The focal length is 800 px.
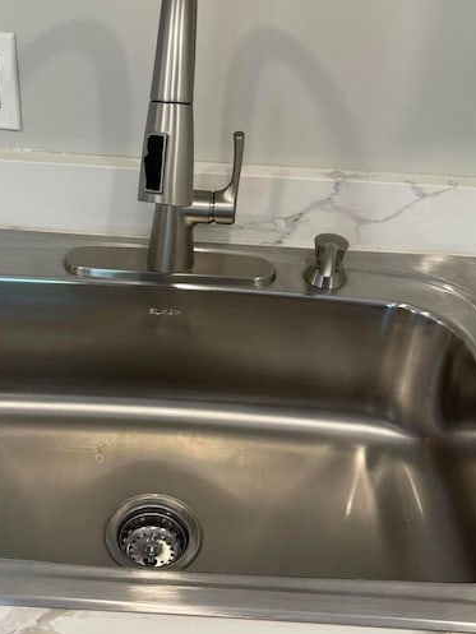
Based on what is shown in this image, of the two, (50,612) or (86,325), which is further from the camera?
(86,325)

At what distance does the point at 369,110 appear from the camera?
3.09ft

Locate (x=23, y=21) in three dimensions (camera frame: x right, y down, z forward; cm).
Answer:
(-24, -33, 87)

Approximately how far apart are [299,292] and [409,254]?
0.54 ft

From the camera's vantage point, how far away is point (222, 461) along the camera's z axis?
3.08 ft

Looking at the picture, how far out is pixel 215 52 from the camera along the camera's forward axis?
0.90 metres

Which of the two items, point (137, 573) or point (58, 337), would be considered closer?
point (137, 573)

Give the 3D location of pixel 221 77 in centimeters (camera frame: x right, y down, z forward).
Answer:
(-2, -28, 91)

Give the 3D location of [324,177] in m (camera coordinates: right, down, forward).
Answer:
(0.10, -0.17, 0.97)

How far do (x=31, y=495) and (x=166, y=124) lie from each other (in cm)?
42

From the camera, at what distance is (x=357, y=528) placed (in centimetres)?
88

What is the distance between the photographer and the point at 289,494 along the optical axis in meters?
0.91

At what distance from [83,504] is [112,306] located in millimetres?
226

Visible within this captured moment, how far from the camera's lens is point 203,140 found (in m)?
0.95

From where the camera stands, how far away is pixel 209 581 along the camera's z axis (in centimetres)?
61

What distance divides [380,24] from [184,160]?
287mm

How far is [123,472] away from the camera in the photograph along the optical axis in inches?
35.8

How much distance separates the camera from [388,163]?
0.98m

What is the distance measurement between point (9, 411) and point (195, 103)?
0.43m

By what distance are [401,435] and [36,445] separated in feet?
1.41
